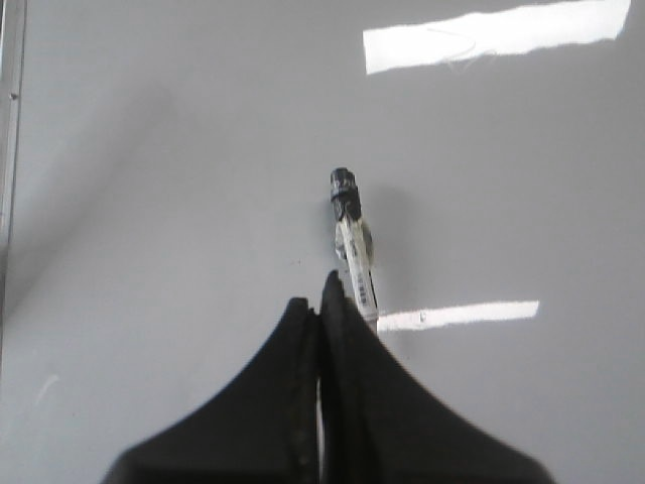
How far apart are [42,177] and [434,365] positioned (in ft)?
1.152

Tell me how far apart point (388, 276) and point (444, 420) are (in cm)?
31.1

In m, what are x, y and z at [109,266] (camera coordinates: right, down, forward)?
(-0.170, 0.037, 0.394)

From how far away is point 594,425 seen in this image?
34.2cm

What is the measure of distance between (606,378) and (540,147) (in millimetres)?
179

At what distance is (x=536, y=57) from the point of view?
0.425 meters

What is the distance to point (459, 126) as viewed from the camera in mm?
412

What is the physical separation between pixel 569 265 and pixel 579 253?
0.013 metres

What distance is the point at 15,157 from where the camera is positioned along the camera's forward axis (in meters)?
0.424

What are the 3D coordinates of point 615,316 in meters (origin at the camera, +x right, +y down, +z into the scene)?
(0.212, 0.070, 0.362)

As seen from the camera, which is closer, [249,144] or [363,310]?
[363,310]

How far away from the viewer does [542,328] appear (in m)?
0.362

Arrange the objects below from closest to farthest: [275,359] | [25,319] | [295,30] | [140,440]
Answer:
[275,359]
[140,440]
[25,319]
[295,30]

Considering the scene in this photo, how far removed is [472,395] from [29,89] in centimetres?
44.7

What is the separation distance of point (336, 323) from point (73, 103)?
1.365 feet

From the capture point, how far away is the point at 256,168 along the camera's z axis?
0.411 meters

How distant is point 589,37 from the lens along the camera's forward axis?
427 mm

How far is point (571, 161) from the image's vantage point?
0.398 metres

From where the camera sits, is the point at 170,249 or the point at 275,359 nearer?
the point at 275,359

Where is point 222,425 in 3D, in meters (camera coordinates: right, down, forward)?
(-0.013, 0.027, 0.066)

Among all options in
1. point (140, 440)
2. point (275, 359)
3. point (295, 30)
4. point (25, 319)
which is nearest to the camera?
point (275, 359)

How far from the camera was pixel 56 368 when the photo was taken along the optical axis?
1.227ft

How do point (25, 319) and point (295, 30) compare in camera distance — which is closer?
point (25, 319)
